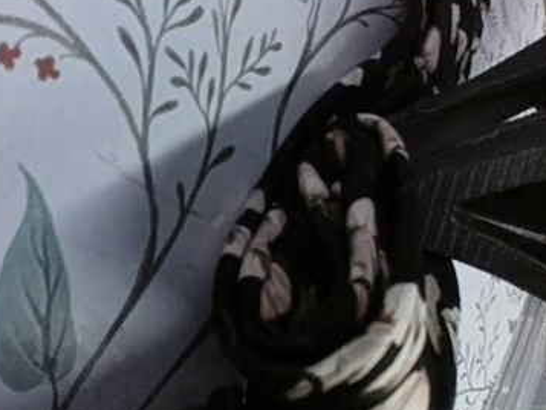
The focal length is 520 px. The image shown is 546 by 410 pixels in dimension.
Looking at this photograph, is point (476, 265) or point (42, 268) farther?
point (476, 265)

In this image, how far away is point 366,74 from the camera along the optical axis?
12.8cm

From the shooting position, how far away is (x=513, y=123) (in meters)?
0.105

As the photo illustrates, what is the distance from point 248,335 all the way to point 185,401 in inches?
0.96

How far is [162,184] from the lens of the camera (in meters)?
0.087

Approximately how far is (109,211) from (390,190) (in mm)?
48

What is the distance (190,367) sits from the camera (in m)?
0.094

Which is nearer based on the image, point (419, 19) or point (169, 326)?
point (169, 326)

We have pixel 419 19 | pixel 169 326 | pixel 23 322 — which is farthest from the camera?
pixel 419 19

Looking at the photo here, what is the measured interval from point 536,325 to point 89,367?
1.256ft

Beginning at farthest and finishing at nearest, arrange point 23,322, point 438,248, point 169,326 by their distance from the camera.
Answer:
point 438,248 > point 169,326 > point 23,322

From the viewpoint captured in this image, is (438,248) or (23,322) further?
(438,248)

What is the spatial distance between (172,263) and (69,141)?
0.094 feet

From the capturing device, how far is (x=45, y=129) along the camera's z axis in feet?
0.227

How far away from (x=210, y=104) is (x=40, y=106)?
0.113ft

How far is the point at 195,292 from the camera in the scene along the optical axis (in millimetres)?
94

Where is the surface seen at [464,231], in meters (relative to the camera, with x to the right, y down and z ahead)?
(0.043, 0.007, 0.111)

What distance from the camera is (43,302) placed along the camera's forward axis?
7.1 cm

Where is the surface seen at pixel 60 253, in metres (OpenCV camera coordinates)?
(-0.031, 0.008, 0.072)

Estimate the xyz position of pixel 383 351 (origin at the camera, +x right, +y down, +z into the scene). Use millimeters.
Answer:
(16, 21, 72)

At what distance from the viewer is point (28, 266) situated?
0.068 meters

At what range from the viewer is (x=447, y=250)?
4.47 inches

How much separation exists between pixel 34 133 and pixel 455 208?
0.281 feet
